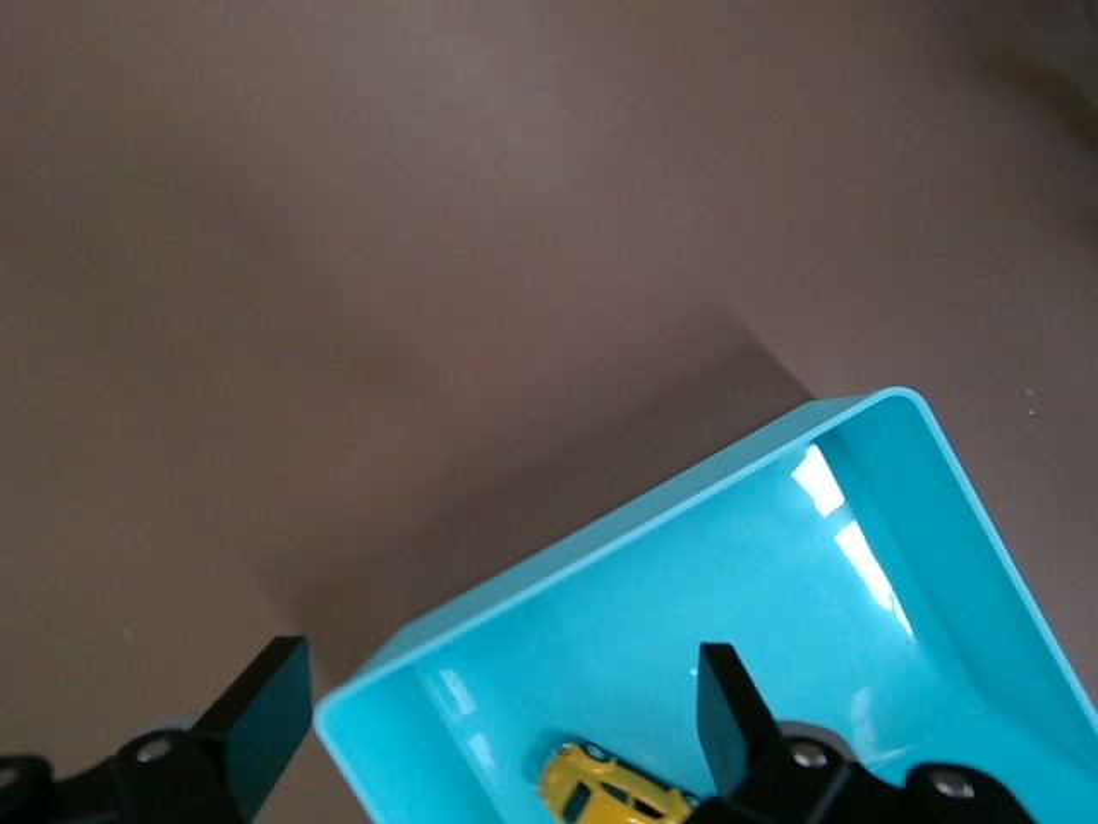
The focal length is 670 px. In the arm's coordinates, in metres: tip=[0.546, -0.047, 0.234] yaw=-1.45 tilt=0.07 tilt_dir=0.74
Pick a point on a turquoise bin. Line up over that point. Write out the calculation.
Turquoise bin: at (832, 548)
Spot straight below the gripper: (548, 489)
Offset right in the image ≈ 0.172 m
Offset up in the image ≈ -0.037 m
Image right, in the arm's axes = (cos(yaw), sin(yaw)) = (cos(-1.45), sin(-1.45)) = (0.121, -0.993)
Image up, in the arm's axes = (-sin(yaw), cos(yaw)) = (0.993, 0.121)
Move = offset right * image right + offset up * image up = 0.172 * (0.121, -0.993) + (-0.037) * (0.993, 0.121) = (-0.016, -0.175) m
New position = tip + move = (0.546, -0.047) + (-0.016, -0.175) = (0.530, -0.222) m
Length of the move = sqrt((-0.016)^2 + (-0.175)^2) = 0.176 m
Lined up before moving (within 0.02 m)? 0.176 >= 0.02, so no
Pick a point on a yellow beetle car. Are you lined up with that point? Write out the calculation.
Yellow beetle car: at (589, 788)
Spot straight below the gripper: (548, 489)
Offset right in the image ≈ 0.024 m
Offset up in the image ≈ -0.177 m
Image right, in the arm's axes = (cos(yaw), sin(yaw)) = (cos(-1.45), sin(-1.45)) = (0.121, -0.993)
Image up, in the arm's axes = (-sin(yaw), cos(yaw)) = (0.993, 0.121)
Move = offset right * image right + offset up * image up = 0.024 * (0.121, -0.993) + (-0.177) * (0.993, 0.121) = (-0.173, -0.045) m
New position = tip + move = (0.546, -0.047) + (-0.173, -0.045) = (0.373, -0.092) m
Length of the move = sqrt((-0.173)^2 + (-0.045)^2) = 0.179 m
Lined up (within 0.02 m)? 0.179 >= 0.02, so no
